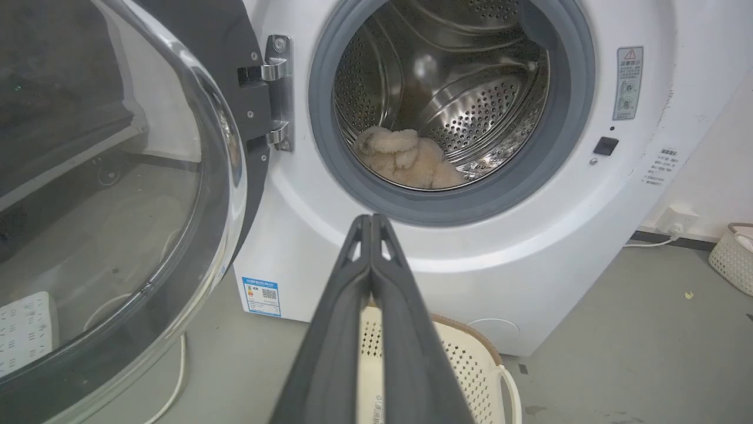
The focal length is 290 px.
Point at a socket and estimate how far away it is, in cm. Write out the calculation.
Pixel: (678, 215)
Edges: (667, 233), (686, 207)
Span in pixels = sqrt((686 - 667)^2 + (233 - 207)^2) = 32 px
Actual span ≈ 10.7 cm
Distance = focal length * actual span / span in pixels = 290 * 10.7 / 32 = 97.0 cm
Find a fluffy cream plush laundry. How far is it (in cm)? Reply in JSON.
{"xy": [403, 156], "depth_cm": 55.7}
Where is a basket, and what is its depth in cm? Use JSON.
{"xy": [482, 373], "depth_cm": 46.7}
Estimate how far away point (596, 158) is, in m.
0.356
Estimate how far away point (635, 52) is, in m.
0.289
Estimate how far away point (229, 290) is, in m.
0.659
